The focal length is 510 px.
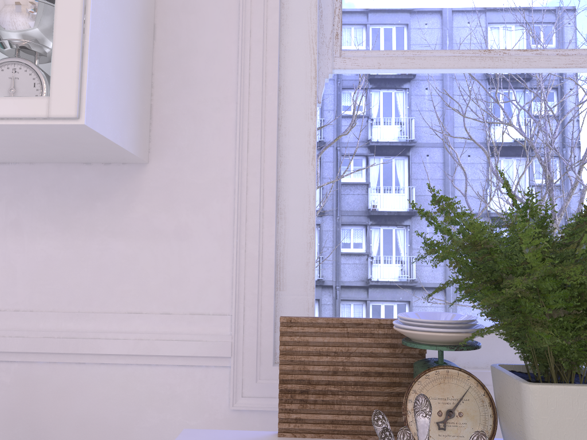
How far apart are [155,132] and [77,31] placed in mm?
410

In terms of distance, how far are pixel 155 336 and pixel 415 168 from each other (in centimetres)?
378

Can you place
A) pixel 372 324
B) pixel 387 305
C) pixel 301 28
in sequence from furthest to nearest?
pixel 387 305 > pixel 301 28 > pixel 372 324

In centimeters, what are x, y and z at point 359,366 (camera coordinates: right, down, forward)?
(13, 29, 102)

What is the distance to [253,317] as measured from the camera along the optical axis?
1341mm

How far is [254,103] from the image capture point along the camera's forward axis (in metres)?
1.40

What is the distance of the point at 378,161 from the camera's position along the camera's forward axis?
4.74 metres

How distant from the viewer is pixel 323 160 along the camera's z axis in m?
4.76

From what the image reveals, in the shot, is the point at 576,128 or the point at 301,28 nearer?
the point at 301,28

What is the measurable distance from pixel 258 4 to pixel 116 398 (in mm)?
1138

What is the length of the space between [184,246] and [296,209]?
12.5 inches

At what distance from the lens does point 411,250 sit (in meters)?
4.65

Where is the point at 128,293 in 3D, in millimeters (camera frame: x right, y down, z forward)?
(-446, 198, 1370)

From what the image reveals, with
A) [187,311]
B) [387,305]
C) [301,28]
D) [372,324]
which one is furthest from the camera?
[387,305]

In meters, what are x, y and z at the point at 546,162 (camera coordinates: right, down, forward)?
(1.49, -0.34, 2.99)

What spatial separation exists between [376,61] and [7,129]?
1.01m

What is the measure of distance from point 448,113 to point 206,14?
375 centimetres

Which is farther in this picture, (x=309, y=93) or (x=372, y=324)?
(x=309, y=93)

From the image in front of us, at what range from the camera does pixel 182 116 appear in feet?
4.62

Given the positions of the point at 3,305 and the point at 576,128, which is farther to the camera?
the point at 576,128

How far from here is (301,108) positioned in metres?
1.43

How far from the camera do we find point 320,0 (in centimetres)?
156

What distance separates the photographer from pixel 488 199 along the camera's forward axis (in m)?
4.66
